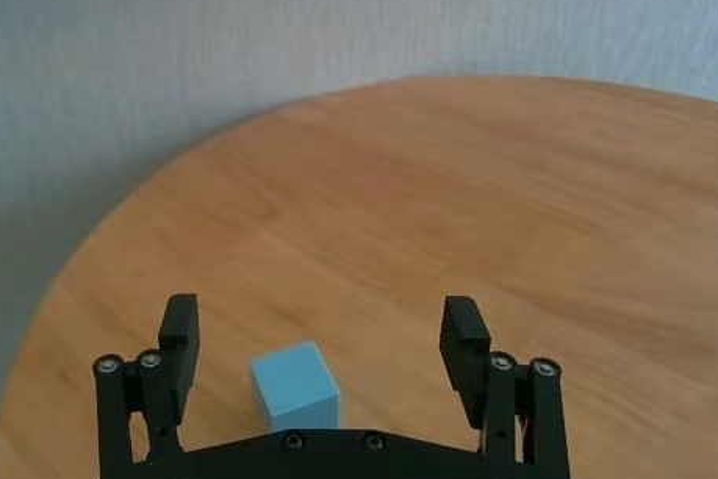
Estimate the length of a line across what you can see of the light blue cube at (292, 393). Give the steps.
Actual span ≈ 3.3 cm
Endpoints: (258, 403), (334, 381)
Span in pixels = √((334 − 258)² + (403 − 381)²) = 79 px
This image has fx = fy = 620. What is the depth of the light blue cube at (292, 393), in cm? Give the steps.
Distance from the camera = focal length × actual span ÷ span in pixels = 620 × 3.3 ÷ 79 = 25.9 cm
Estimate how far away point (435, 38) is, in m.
0.56
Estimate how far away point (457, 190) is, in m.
0.42
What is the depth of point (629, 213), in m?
0.38
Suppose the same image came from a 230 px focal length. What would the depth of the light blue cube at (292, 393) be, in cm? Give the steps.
Distance from the camera = focal length × actual span ÷ span in pixels = 230 × 3.3 ÷ 79 = 9.6 cm
